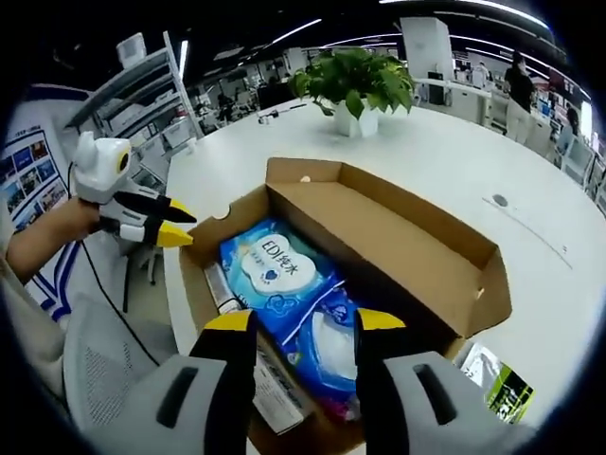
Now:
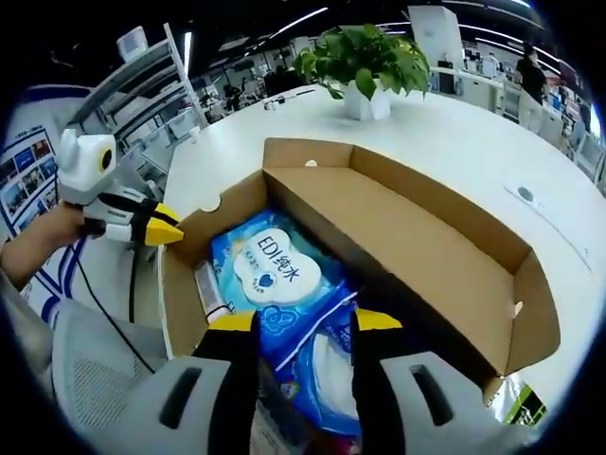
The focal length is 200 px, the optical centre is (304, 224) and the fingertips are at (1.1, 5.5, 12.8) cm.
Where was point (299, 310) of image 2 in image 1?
[299, 297]
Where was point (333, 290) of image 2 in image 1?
[325, 280]
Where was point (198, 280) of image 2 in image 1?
[208, 277]
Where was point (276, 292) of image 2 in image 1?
[279, 284]
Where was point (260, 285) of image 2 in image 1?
[267, 279]
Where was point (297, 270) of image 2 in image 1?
[296, 266]
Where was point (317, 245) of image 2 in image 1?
[312, 246]
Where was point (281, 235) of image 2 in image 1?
[281, 239]
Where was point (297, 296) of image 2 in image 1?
[297, 286]
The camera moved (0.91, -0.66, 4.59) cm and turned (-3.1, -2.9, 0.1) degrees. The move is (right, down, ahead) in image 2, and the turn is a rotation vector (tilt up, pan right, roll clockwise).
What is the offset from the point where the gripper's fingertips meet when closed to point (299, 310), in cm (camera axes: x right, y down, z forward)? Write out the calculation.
Match in image 1: (299, 297)
Lens distortion: too large to triangulate
Depth by eye ≈ 15.3 cm
Right of the camera ≈ -0.4 cm
Down from the camera ≈ 7.1 cm
Offset = (right, down, depth) − fingertips = (-0.4, 7.1, 15.3) − (1.1, 5.5, 12.8) = (-1.5, 1.6, 2.5) cm
Would the fingertips close on that exact spot? no
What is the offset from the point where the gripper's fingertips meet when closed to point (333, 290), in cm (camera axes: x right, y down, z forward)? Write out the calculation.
Match in image 1: (325, 280)
Lens distortion: small
Without the rotation = (325, 280) rotated by (3.1, 2.9, -0.1) degrees = (335, 269)
Parallax in y = 269 − 290 = -21 px
Pixels from centre = 269 − 224 = 45 px
Depth = (focal length × move down − pixels from centre × move ahead) / parallax = (200 × (-0.66) − 45 × 4.59) / (-21) = (-132 − 206.55) / (-21) = -338.55 / (-21) = 16.1 cm
Right of the camera ≈ 2.5 cm
Down from the camera ≈ 5.6 cm
Offset = (right, down, depth) − fingertips = (2.5, 5.6, 16.1) − (1.1, 5.5, 12.8) = (1.4, 0.1, 3.3) cm
Would the fingertips close on that exact spot? no
